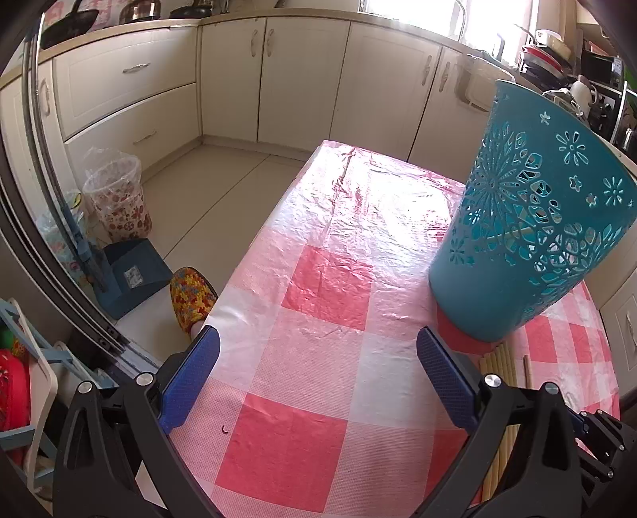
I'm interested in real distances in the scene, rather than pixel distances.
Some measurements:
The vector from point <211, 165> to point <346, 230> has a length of 112 centimetres.
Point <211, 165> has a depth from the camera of 108 centimetres.
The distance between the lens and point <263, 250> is 17 centimetres.
